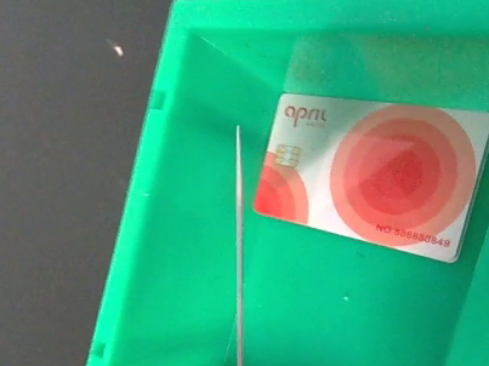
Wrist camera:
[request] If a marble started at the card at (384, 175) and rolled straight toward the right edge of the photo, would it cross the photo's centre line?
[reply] no
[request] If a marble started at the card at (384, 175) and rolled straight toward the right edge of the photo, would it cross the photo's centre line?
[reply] no
